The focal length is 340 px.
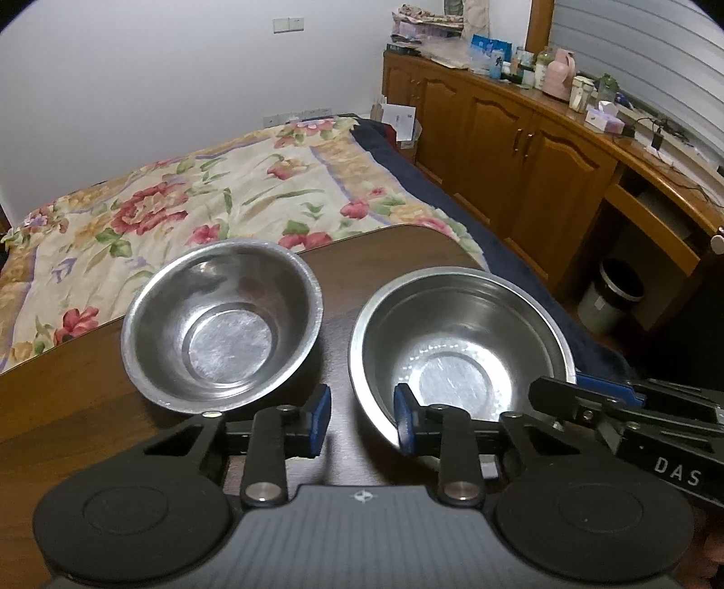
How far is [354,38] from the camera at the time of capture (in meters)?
1.43

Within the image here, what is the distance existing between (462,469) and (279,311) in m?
0.18

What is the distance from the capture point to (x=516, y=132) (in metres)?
1.06

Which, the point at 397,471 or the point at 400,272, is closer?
the point at 397,471

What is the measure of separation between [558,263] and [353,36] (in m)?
1.62

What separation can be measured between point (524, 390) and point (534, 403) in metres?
0.03

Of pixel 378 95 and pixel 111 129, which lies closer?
pixel 111 129

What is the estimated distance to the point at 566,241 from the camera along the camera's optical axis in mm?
1055

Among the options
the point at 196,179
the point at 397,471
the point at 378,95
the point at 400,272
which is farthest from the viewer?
the point at 378,95

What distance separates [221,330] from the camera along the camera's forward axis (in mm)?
220

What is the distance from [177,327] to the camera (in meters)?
0.21

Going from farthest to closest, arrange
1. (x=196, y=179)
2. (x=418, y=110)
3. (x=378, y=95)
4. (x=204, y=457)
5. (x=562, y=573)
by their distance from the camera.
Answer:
(x=378, y=95), (x=418, y=110), (x=196, y=179), (x=204, y=457), (x=562, y=573)

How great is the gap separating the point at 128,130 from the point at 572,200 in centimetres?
206.9

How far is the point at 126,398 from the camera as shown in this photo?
18.4 cm

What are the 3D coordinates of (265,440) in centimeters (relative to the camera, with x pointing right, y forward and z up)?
(-2.6, 8.1, -3.2)

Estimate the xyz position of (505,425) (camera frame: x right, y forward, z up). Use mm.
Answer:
(40, 89, -32)

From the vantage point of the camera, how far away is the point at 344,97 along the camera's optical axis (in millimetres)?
1713

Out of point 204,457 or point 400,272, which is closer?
point 204,457

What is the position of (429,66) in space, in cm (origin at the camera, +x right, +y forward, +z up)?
(30.5, 129.9, 121.8)

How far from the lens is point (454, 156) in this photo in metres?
1.45

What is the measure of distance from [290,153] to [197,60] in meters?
1.01

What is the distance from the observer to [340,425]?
0.615ft

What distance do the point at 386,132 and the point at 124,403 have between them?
1.21 metres
